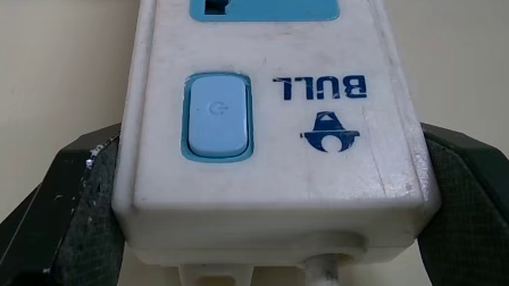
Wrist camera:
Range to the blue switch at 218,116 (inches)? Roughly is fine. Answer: It's about 3 inches away.
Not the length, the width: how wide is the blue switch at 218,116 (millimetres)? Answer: It's about 12 millimetres across.
